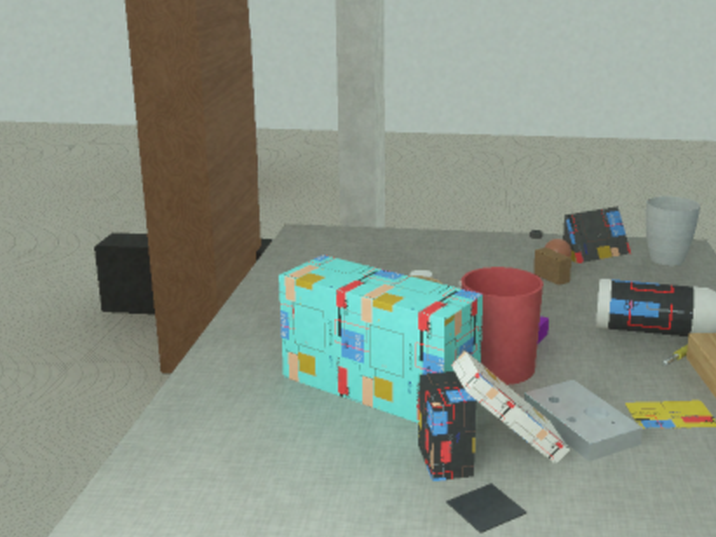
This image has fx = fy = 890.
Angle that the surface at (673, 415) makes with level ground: 0 degrees
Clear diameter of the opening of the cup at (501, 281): 0.087 meters
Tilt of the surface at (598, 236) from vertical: 31 degrees
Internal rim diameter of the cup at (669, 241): 0.078 meters
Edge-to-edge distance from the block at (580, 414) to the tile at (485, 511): 0.105 meters
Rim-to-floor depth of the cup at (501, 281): 0.103 meters
